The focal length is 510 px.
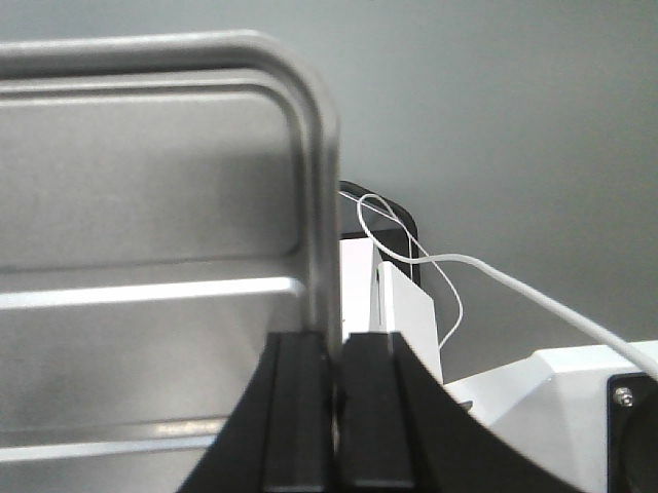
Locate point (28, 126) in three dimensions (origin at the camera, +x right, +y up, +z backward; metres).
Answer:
(-0.068, 0.023, -0.115)

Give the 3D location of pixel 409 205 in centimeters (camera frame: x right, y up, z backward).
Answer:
(16.1, 4.7, -100.5)

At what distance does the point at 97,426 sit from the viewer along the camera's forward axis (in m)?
0.14

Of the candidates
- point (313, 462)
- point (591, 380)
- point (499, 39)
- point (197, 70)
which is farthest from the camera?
point (499, 39)

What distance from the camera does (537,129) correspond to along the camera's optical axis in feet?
2.98

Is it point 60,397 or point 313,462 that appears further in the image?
point 60,397

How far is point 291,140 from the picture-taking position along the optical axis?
11.5cm

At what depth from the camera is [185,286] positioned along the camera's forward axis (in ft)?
0.40

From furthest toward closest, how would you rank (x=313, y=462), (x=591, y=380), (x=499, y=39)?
(x=499, y=39) → (x=591, y=380) → (x=313, y=462)

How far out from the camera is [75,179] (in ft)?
0.39

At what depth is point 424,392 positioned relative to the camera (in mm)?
92

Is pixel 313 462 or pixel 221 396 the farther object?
pixel 221 396

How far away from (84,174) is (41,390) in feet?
0.20

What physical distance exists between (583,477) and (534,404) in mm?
48

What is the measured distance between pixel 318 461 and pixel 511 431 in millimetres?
320

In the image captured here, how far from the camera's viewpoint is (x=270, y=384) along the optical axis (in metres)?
0.10

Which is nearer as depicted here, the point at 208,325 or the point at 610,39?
the point at 208,325

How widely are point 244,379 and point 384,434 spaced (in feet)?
0.20

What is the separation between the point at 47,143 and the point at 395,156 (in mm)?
880

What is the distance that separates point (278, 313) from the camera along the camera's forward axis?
127 millimetres

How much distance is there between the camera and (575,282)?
1.01 m

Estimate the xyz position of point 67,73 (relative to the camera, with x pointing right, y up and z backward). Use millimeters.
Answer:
(-56, 34, -110)

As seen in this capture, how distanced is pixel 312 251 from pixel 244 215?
0.061 feet
